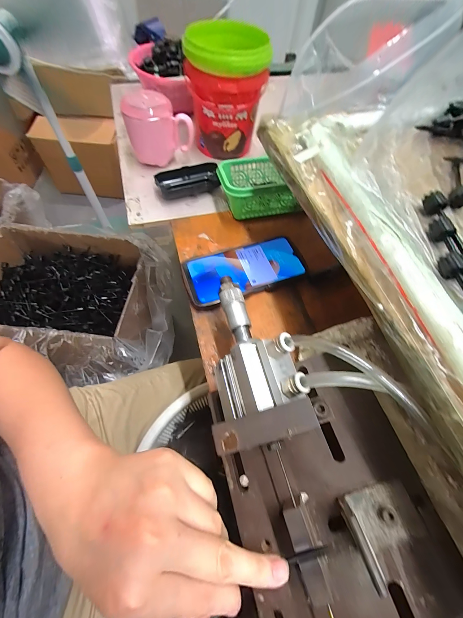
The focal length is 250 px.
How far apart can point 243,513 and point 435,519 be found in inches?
5.50

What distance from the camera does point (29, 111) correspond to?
1.424m

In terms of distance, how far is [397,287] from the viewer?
6.60 inches

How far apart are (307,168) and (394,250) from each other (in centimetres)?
12.4

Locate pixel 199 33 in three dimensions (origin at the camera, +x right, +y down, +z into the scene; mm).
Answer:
(-49, -430, 385)

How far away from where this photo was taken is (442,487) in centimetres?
19.3

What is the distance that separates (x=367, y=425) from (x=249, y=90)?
0.485 meters

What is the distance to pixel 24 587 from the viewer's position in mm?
219

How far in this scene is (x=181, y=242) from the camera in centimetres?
36.9

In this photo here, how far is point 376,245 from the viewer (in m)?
0.184

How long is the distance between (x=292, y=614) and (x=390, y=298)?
0.234 metres

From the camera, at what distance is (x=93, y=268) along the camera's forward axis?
741mm

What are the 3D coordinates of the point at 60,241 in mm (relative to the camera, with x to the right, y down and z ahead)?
(-505, -200, 730)

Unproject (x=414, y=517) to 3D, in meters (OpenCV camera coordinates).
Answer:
(0.131, 0.149, 0.177)

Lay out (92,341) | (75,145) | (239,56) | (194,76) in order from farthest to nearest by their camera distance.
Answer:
(75,145) → (92,341) → (194,76) → (239,56)

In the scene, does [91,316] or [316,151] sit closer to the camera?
[316,151]

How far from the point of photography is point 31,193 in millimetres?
851

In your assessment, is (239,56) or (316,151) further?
(239,56)

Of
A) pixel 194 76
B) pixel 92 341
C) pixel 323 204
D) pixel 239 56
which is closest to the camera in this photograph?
pixel 323 204

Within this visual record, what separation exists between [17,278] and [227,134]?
2.280ft

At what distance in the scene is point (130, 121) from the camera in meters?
0.395

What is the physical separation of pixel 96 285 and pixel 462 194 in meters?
0.777

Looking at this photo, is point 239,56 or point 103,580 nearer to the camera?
point 103,580
